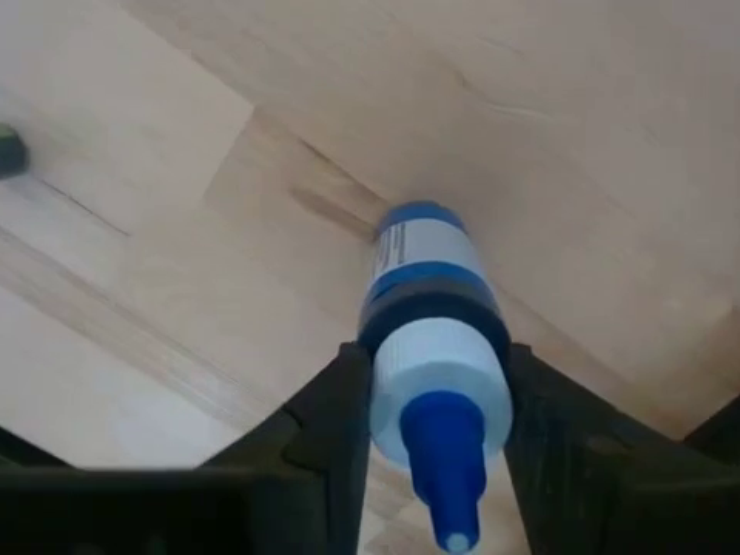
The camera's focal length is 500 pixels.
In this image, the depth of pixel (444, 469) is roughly 7.5cm.
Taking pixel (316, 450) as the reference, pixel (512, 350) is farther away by 3.4cm.
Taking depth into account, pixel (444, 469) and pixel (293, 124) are 12.8cm apart.
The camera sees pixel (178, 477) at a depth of 3.5cm.
